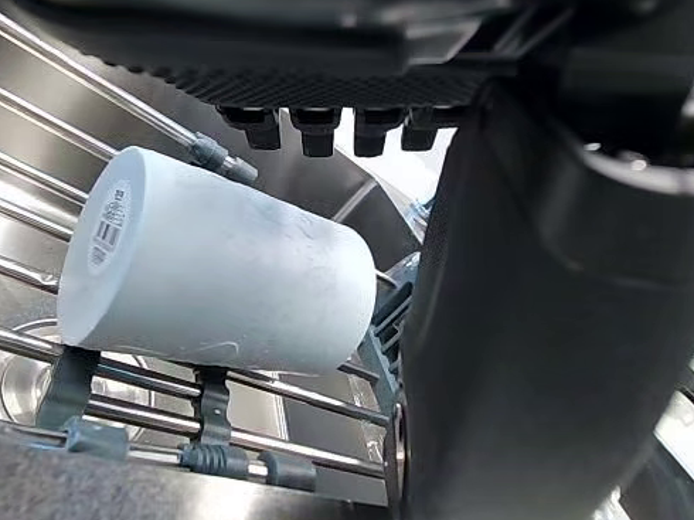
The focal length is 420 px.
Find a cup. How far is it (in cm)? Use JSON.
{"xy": [214, 271], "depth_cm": 14.3}
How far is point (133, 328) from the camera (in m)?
0.138
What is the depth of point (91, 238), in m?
0.158
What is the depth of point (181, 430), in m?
0.161
